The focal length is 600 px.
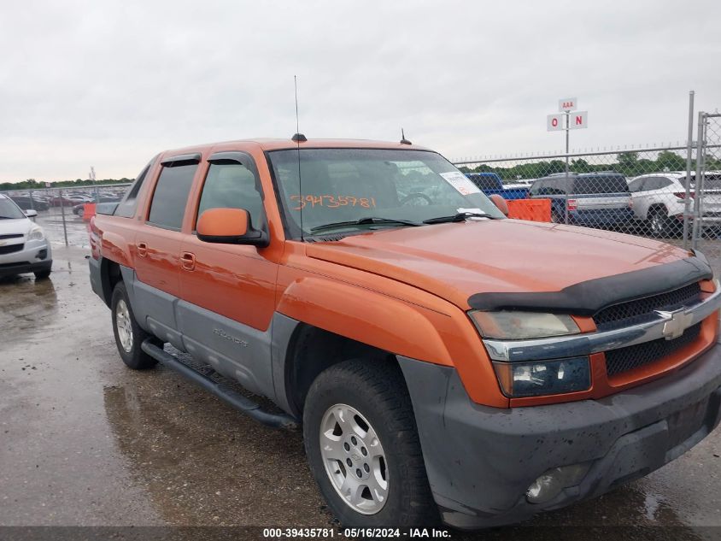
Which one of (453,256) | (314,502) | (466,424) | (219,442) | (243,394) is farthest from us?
(243,394)

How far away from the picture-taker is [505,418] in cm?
202

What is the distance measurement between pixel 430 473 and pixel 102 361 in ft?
14.2

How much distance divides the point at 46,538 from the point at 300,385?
1375 millimetres

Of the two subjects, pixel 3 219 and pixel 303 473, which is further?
pixel 3 219

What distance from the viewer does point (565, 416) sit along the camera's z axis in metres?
2.04

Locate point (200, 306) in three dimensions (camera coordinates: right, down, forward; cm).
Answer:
(-100, 22, 375)

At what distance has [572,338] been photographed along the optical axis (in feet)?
6.90

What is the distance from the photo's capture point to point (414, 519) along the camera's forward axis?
2322mm

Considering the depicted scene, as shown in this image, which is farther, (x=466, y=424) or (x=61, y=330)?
(x=61, y=330)

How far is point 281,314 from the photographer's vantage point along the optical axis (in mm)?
2932

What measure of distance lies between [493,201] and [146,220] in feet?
8.77

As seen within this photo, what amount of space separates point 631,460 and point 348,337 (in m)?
1.15

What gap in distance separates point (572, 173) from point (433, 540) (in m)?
7.01

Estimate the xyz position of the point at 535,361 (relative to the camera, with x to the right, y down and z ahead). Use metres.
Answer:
(0.60, 0.31, 2.07)

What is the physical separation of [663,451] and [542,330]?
2.31 feet

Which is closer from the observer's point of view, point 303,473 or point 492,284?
point 492,284

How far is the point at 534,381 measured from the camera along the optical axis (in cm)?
208

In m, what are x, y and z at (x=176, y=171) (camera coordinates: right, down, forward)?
(-1.38, -0.74, 4.49)

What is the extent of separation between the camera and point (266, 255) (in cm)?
313

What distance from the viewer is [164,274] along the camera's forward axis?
422cm

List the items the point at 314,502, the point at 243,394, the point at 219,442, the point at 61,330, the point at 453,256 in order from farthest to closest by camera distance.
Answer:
the point at 61,330, the point at 243,394, the point at 219,442, the point at 314,502, the point at 453,256

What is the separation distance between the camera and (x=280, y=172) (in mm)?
3393
